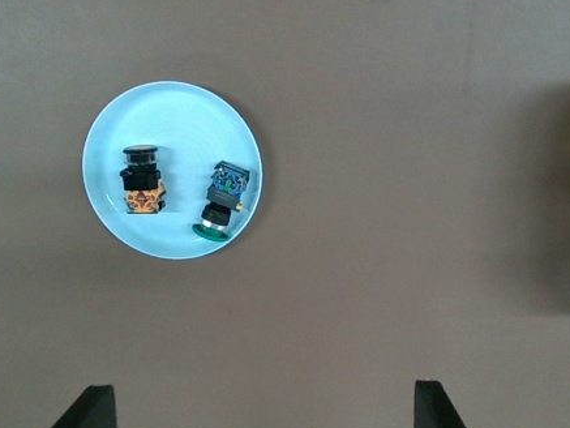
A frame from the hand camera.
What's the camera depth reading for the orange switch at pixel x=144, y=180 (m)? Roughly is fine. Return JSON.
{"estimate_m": 0.51}

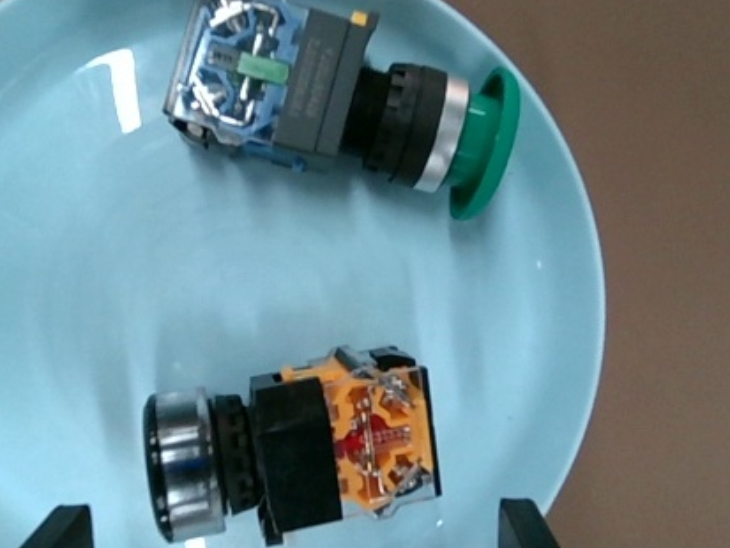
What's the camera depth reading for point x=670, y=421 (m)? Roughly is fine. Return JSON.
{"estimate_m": 0.21}

